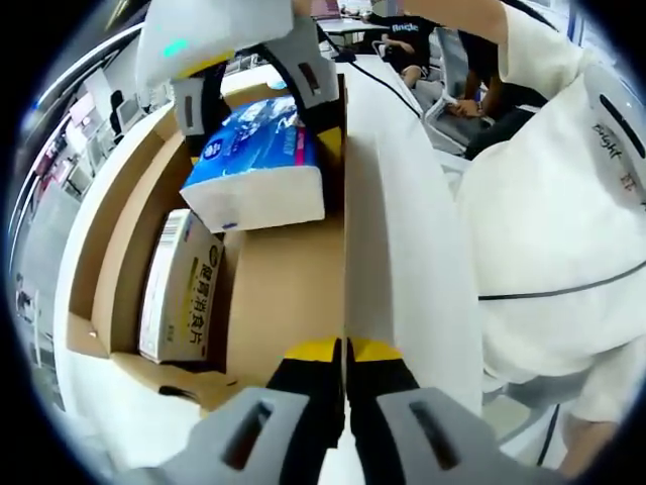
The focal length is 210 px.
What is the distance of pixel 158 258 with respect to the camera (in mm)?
119

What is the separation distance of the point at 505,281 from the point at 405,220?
0.126 m

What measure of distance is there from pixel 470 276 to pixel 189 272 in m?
0.244

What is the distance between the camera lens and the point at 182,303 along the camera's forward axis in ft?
0.412

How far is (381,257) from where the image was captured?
18.6 centimetres

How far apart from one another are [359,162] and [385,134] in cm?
7.2

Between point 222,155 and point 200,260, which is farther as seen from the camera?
point 200,260

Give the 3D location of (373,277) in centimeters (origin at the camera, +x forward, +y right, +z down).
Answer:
(17.9, 3.1, 2.6)

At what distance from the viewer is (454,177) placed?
332mm

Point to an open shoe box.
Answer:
(283, 292)

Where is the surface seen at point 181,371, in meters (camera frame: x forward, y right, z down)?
(0.095, -0.104, 0.083)

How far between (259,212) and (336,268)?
0.078m

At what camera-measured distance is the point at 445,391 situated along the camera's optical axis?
13.0 centimetres

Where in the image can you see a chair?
[453,101]

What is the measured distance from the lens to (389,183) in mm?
224

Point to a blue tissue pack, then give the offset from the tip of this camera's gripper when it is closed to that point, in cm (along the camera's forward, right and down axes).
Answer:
(252, 167), offset (-1.3, -4.6, -9.6)

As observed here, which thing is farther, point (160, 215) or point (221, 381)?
point (160, 215)

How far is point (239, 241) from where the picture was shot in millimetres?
197

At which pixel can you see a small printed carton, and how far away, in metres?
(180, 287), 0.125 metres

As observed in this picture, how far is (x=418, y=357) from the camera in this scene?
0.146m

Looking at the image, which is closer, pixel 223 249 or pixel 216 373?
pixel 216 373
